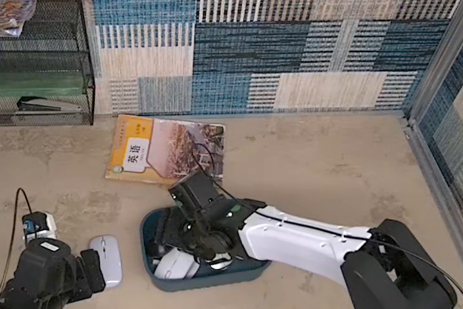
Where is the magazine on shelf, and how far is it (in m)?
(5, 16), 0.887 m
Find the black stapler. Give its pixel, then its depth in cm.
(26, 103), 111.4 cm
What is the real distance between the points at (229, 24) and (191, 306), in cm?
58.9
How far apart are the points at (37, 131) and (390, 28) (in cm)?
83.4
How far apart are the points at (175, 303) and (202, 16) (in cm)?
58.9
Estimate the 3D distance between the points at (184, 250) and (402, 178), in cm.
57.5
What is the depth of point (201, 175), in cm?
76.3
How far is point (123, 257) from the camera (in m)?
0.977
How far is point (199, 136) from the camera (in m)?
1.170
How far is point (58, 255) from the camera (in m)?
0.638
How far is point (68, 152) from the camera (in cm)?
117.0
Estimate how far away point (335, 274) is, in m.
0.561
